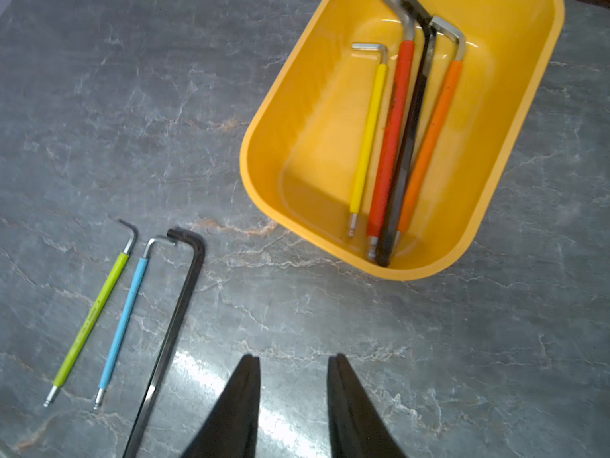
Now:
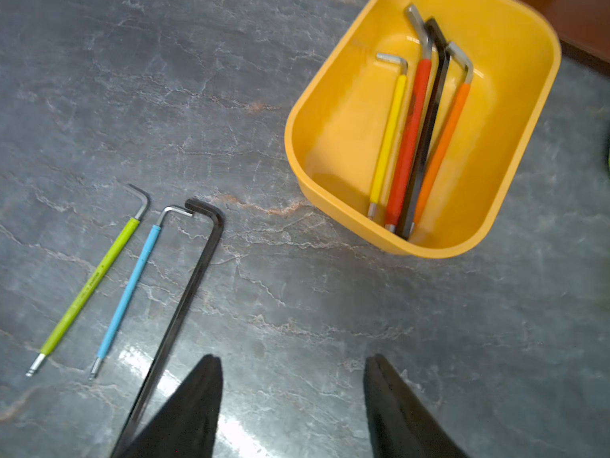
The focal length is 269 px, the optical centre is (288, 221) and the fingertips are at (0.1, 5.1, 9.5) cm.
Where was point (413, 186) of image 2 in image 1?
[395, 191]
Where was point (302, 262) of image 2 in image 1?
[284, 283]
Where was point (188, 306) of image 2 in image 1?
[176, 334]
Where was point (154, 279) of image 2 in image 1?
[145, 310]
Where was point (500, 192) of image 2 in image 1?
[483, 196]
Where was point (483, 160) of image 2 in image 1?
[480, 149]
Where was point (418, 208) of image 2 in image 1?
[405, 214]
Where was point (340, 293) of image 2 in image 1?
[323, 314]
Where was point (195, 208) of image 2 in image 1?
[176, 237]
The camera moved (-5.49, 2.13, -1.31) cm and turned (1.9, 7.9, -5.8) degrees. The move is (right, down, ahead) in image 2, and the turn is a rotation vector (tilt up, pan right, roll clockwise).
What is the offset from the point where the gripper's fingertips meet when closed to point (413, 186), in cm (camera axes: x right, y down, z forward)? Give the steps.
Match in image 1: (395, 191)
Lens distortion: small
With the camera's turn undone = (395, 191) rotated by (-1.9, -7.9, 5.8) degrees = (356, 210)
Shift in x = 356 - 413 = -57 px
Pixels from centre = 356 - 288 = 68 px
Depth = (focal length × move right - pixels from centre × move ahead) / shift = (269 × (-5.49) - 68 × (-1.31)) / (-57) = (-1476.81 - (-89.08)) / (-57) = -1387.73 / (-57) = 24.3 cm
Right of the camera ≈ 11.4 cm
Down from the camera ≈ -3.0 cm
From the fingertips = (right, down, depth) - fingertips = (11.4, -3.0, 24.3) - (0.1, 5.1, 9.5) = (11.3, -8.1, 14.8) cm
Between the fingers? no
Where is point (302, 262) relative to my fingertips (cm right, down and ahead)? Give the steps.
Match in image 1: (284, 283)
Lens distortion: small
With the camera's turn undone = (284, 283) rotated by (-1.9, -7.9, 5.8) degrees = (240, 291)
Shift in x = 240 - 302 = -62 px
Pixels from centre = 240 - 288 = -48 px
Depth = (focal length × move right - pixels from centre × move ahead) / shift = (269 × (-5.49) - (-48) × (-1.31)) / (-62) = (-1476.81 - 62.88) / (-62) = -1539.69 / (-62) = 24.8 cm
Right of the camera ≈ 1.3 cm
Down from the camera ≈ 3.5 cm
From the fingertips = (right, down, depth) - fingertips = (1.3, 3.5, 24.8) - (0.1, 5.1, 9.5) = (1.2, -1.6, 15.3) cm
Between the fingers? no
